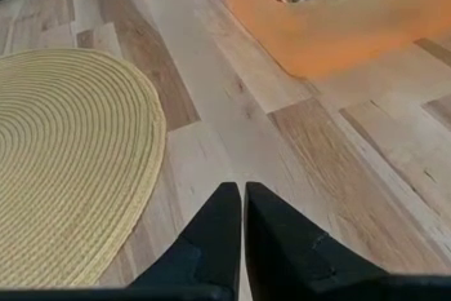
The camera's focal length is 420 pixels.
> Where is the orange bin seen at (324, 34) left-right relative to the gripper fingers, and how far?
right 3 inches
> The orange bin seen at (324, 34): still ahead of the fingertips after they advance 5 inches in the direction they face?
yep
